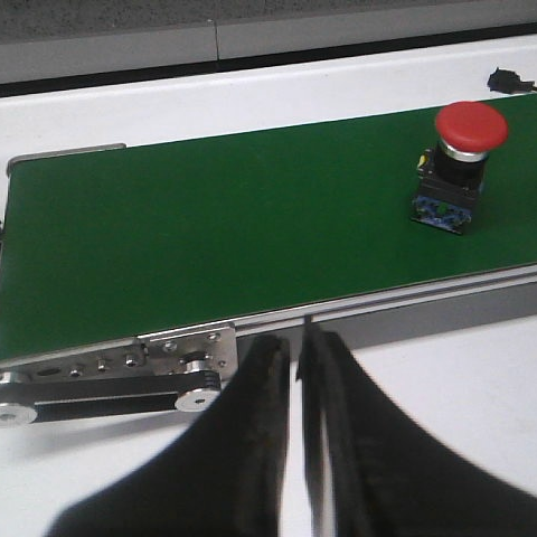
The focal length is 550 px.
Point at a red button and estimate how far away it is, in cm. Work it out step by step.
Position in the image: (473, 128)
Endpoints: (436, 126), (507, 126)
Span in pixels = 507 - 436 = 71 px
Actual span: about 3.7 cm
Distance = focal length * actual span / span in pixels = 550 * 3.7 / 71 = 28.7 cm
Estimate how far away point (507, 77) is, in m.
0.54
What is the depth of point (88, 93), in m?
0.53
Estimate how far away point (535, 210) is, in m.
0.36
